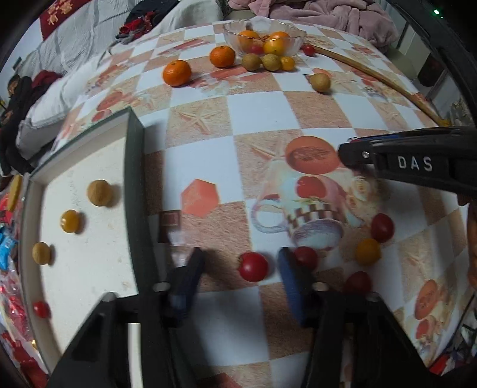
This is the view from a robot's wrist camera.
Tallying items from right to left across the image, does the red cherry tomato at column 254, row 266 get tallied before the brown fruit at column 100, row 190?
Answer: yes
Sweeping the red cherry tomato at column 254, row 266 farther from the brown fruit at column 100, row 190: fingers go on which side of the red cherry tomato at column 254, row 266, right or left, in the camera view?
Answer: left
Which side of the photo, top or bottom, should a crop start from so that the brown fruit at column 100, row 190 disappears before the red cherry tomato at column 254, row 266?
Answer: top
Which is nearer to bumping into the top border of the picture: the brown fruit at column 100, row 190 or the red cherry tomato at column 254, row 266?
Answer: the brown fruit
